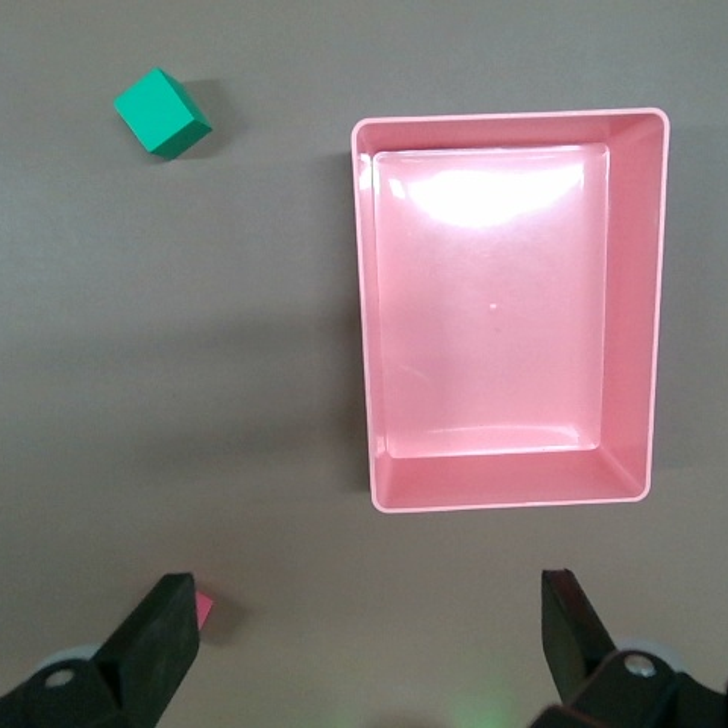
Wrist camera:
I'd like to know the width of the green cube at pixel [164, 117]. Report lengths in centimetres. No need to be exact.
It measures about 6 cm.
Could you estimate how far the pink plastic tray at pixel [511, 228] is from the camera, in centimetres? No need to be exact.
It's roughly 55 cm from the lens.
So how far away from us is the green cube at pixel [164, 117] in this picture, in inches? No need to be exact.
The camera is 19 in from the green cube at pixel [164, 117].
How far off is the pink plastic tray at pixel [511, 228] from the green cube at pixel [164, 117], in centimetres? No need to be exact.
That's roughly 32 cm.
